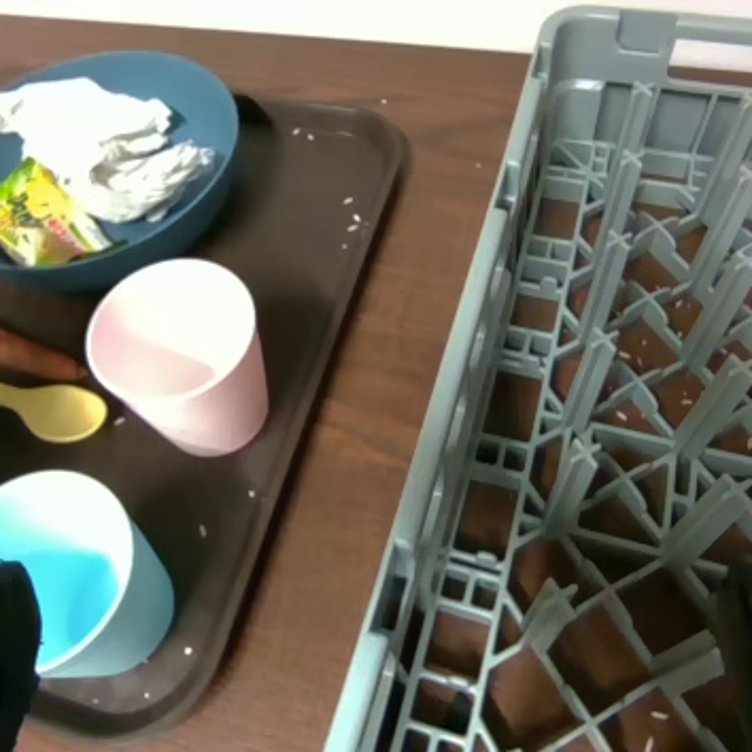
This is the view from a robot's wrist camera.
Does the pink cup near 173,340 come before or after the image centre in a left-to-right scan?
before
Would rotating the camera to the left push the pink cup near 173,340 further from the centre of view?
no
